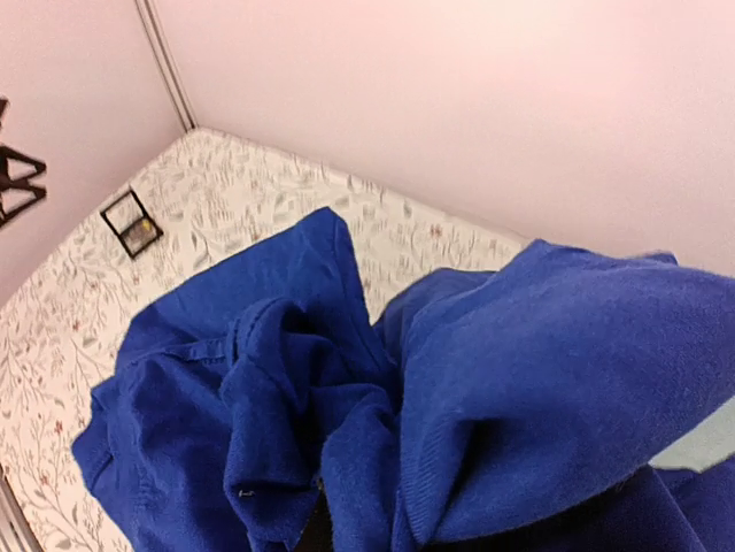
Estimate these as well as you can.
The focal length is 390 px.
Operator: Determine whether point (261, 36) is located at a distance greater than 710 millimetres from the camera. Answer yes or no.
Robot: No.
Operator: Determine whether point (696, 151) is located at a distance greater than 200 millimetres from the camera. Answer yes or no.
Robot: Yes.
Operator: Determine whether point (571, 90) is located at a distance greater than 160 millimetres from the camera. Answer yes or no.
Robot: Yes.
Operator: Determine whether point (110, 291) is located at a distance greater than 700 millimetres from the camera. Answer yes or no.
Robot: No.
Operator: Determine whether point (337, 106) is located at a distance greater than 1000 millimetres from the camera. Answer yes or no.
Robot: No.
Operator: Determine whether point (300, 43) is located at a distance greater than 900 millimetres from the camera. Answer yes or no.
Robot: No.
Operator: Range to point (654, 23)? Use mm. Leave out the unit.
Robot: 232
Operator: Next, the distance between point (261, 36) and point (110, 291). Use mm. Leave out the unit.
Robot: 456
